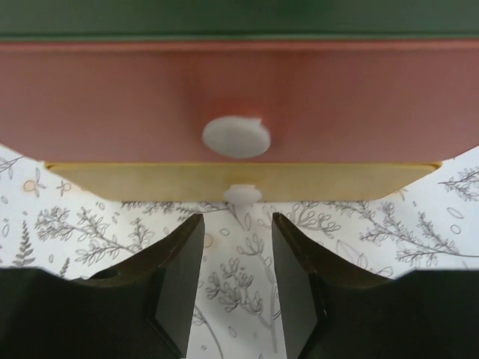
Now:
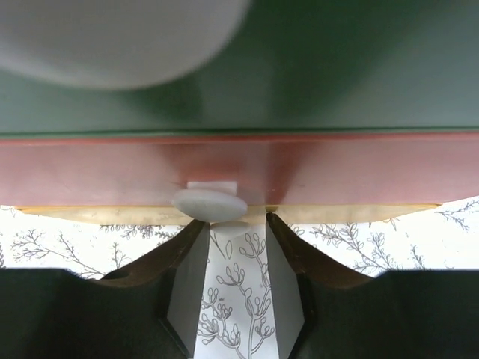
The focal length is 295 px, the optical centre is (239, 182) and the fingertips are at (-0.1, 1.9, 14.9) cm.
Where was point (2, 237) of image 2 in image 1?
[27, 216]
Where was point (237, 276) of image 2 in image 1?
[257, 246]
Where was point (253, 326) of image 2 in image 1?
[274, 293]
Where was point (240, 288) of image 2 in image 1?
[260, 257]
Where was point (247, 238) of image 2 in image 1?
[264, 210]
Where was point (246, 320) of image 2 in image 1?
[267, 287]
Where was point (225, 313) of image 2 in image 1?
[247, 281]
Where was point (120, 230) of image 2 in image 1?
[141, 207]
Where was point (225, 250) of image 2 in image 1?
[244, 222]
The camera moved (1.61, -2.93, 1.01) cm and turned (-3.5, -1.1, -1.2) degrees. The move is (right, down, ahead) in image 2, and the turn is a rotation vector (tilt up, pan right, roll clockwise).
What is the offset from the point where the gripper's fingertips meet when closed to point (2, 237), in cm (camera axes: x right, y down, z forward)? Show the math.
Match in image 1: (27, 216)
Lens distortion: small
Without the rotation = (27, 216) rotated by (3.5, 1.1, 1.2) degrees = (36, 193)
Parallax in y = 193 - 237 = -44 px
Pixels from centre = 193 - 182 = 11 px
Depth = (focal length * move down - pixels from centre * move ahead) / parallax = (295 * (-2.93) - 11 * 1.01) / (-44) = (-864.35 - 11.11) / (-44) = -875.46 / (-44) = 19.9 cm
Right of the camera ≈ -16.2 cm
Down from the camera ≈ 3.7 cm
From the fingertips = (right, down, depth) - fingertips = (-16.2, 3.7, 19.9) - (-0.1, 1.9, 14.9) = (-16.1, 1.8, 5.0) cm
Would the fingertips close on that exact spot? no
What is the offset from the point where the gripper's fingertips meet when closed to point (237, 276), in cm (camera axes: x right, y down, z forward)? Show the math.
Match in image 1: (257, 246)
Lens distortion: small
Without the rotation = (257, 246) rotated by (3.5, 1.1, 1.2) degrees = (261, 228)
Parallax in y = 228 - 276 = -48 px
Pixels from centre = 228 - 182 = 46 px
Depth = (focal length * move down - pixels from centre * move ahead) / parallax = (295 * (-2.93) - 46 * 1.01) / (-48) = (-864.35 - 46.46) / (-48) = -910.81 / (-48) = 19.0 cm
Right of the camera = (x - centre x) * depth / focal length = (237 - 239) * 19.0 / 295 = -0.1 cm
Down from the camera = (y - centre y) * depth / focal length = (276 - 182) * 19.0 / 295 = 6.1 cm
From the fingertips = (right, down, depth) - fingertips = (-0.1, 6.1, 19.0) - (-0.1, 1.9, 14.9) = (0.0, 4.2, 4.1) cm
Would the fingertips close on that exact spot? no
